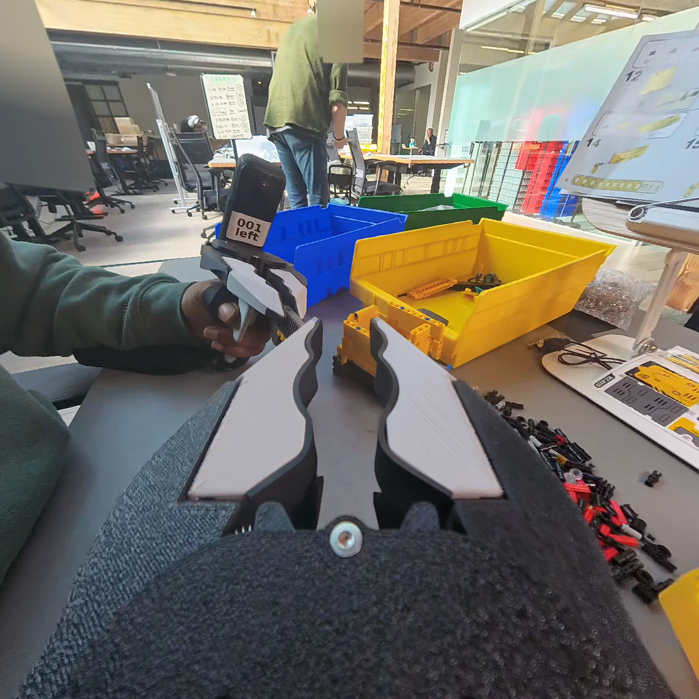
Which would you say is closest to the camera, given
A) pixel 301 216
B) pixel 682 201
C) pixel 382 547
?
pixel 382 547

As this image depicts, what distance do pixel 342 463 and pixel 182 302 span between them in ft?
0.78

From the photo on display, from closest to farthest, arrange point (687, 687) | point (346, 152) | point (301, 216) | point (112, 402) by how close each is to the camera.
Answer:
point (687, 687) < point (112, 402) < point (301, 216) < point (346, 152)

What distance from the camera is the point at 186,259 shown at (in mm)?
658

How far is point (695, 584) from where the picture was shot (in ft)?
0.43

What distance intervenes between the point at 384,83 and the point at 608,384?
5768mm

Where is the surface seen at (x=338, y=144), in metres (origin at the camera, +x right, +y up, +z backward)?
(-0.080, 1.529, -2.189)

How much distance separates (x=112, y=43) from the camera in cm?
479.9

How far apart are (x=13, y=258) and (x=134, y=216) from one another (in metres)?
5.05

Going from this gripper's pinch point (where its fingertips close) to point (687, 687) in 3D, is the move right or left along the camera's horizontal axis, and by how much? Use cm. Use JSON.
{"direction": "right", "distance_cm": 16.2}

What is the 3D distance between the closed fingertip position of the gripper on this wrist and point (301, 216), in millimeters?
544

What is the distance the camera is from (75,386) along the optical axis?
0.40 m

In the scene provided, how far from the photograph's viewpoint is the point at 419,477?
0.216ft

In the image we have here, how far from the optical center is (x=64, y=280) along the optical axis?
30.7 cm

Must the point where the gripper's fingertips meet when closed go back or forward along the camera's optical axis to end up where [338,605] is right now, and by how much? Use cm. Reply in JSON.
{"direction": "back", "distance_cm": 10.9}

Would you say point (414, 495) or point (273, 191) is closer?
point (414, 495)

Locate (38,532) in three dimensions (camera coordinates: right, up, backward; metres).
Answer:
(-0.210, -0.124, -0.198)

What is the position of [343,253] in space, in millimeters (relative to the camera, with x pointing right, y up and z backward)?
(-10, 151, -464)

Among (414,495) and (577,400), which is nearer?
(414,495)

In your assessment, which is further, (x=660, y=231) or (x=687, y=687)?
(x=660, y=231)

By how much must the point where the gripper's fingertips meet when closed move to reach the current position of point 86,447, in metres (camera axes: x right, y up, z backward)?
(-0.227, -0.099, -0.100)

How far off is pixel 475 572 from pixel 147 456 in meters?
0.28

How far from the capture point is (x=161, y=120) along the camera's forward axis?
3564mm

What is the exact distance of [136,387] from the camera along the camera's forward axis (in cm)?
31.6

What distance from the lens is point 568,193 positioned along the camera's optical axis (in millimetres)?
323

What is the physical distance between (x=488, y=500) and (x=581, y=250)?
19.79 inches

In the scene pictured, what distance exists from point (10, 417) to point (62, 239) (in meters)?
4.25
